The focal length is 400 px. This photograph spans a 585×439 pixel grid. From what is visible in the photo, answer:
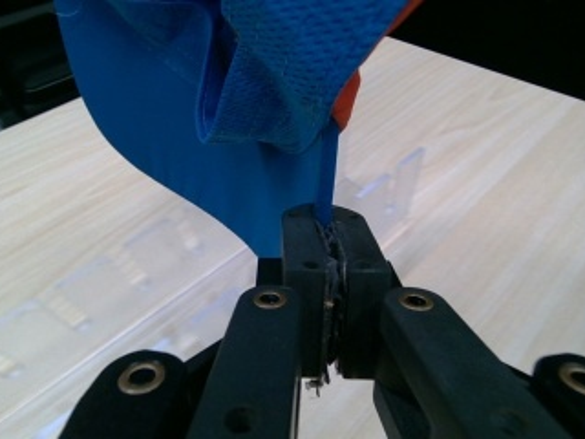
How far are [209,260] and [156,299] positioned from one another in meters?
0.044

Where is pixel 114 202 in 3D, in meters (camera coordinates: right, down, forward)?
(-0.150, -0.015, 0.329)

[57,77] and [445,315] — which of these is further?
[57,77]

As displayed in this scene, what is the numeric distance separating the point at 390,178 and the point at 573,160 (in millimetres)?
208

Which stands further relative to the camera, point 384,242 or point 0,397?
point 384,242

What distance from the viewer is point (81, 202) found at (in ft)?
1.085

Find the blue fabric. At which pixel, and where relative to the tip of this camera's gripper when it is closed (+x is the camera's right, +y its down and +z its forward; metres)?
(238, 117), offset (-0.022, -0.032, -0.013)

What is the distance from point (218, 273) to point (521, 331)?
0.195 m

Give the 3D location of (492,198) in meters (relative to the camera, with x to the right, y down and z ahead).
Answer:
(0.158, -0.017, 0.315)

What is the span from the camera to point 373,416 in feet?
0.691

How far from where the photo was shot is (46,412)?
0.216 m

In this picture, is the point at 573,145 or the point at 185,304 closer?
the point at 185,304

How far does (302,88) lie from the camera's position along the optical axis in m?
0.080

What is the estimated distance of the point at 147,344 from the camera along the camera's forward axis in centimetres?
24.0

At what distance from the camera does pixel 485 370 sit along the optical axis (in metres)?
0.057

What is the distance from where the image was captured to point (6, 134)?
0.404 metres

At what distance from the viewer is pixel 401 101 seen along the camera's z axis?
0.415 meters
